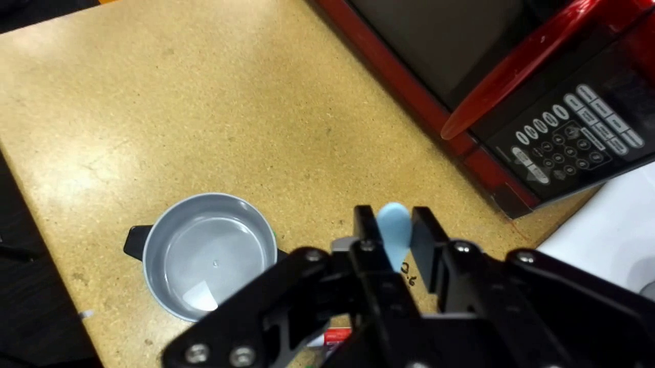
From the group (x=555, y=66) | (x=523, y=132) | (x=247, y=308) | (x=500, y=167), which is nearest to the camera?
(x=247, y=308)

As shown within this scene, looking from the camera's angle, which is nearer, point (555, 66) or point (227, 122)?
point (555, 66)

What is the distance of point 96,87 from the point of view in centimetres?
44.2

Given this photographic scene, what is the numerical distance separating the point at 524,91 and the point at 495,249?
206 mm

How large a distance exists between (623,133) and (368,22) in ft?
1.041

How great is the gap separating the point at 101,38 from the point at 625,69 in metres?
0.551

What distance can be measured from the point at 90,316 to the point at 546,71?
49.4cm

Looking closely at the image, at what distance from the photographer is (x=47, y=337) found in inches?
39.22

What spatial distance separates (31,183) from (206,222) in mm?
182

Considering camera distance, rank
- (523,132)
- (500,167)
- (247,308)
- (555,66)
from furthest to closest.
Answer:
(500,167)
(523,132)
(555,66)
(247,308)

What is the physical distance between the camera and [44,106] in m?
0.420

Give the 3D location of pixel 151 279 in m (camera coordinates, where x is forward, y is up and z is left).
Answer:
(0.354, -0.089, 0.166)

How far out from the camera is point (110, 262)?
0.384 m

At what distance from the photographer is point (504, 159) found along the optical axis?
0.451 m

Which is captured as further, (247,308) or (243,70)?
(243,70)

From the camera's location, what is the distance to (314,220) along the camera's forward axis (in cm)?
44.5

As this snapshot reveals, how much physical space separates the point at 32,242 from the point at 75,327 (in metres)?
0.275

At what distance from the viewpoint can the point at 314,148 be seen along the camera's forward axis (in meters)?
0.476

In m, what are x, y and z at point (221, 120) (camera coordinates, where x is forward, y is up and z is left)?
(0.462, 0.080, 0.131)

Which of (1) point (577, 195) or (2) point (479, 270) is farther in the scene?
(1) point (577, 195)

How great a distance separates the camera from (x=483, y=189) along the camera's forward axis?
19.99 inches

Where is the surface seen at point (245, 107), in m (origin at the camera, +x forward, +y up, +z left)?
(0.476, 0.100, 0.104)

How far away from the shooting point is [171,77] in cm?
46.7
